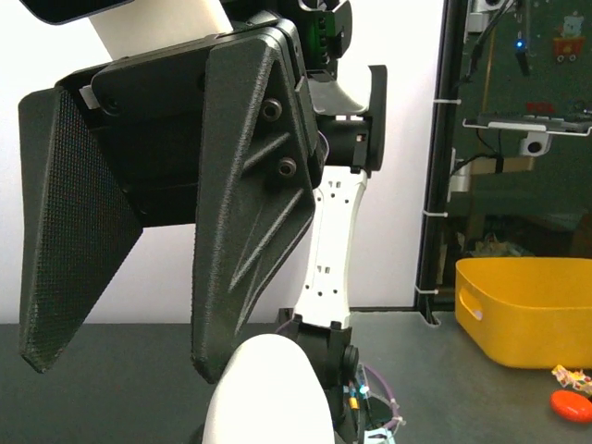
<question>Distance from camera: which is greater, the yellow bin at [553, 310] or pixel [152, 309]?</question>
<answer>Of the two, the yellow bin at [553, 310] and pixel [152, 309], the farther is pixel [152, 309].</answer>
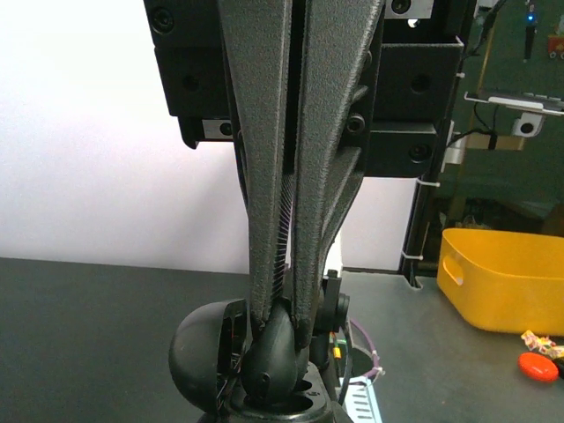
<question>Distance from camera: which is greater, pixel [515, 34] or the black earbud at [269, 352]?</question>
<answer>Of the two, pixel [515, 34] and the black earbud at [269, 352], the farther is pixel [515, 34].</answer>
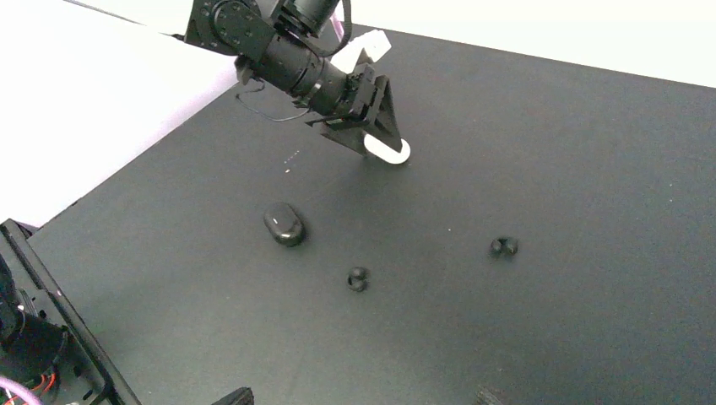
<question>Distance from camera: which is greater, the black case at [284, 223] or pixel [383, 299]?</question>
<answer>Of the two, the black case at [284, 223] and pixel [383, 299], the farther is the black case at [284, 223].</answer>
